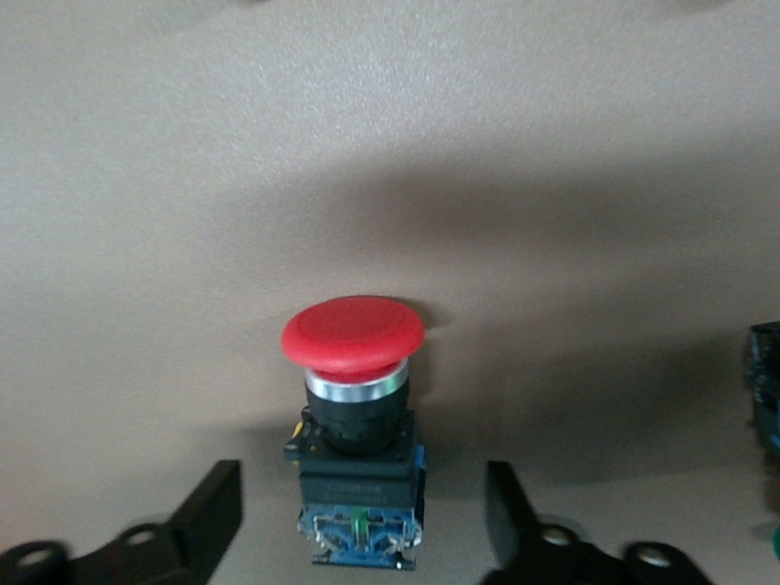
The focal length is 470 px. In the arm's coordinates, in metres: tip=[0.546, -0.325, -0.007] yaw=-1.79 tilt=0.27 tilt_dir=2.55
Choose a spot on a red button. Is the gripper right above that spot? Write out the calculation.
Red button: pixel (347, 338)
Spot straight below the gripper: (364, 476)
Offset right in the picture ≈ 0.002 m
Offset up in the picture ≈ 0.062 m
Picture right, in the arm's axes = (cos(yaw), sin(yaw)) = (cos(-1.79), sin(-1.79)) = (-0.217, -0.976)
Picture up, in the arm's axes = (-sin(yaw), cos(yaw)) = (0.976, -0.217)
Move = offset right · picture right + offset up · picture up = 0.002 · (-0.217, -0.976) + 0.062 · (0.976, -0.217) = (0.060, -0.015) m
Goal = tip + move = (0.546, -0.325) + (0.060, -0.015) = (0.606, -0.340) m
Length of the move = √(0.060² + (-0.015)²) = 0.062 m
Lined up (within 0.02 m)? 0.062 ≥ 0.02, so no
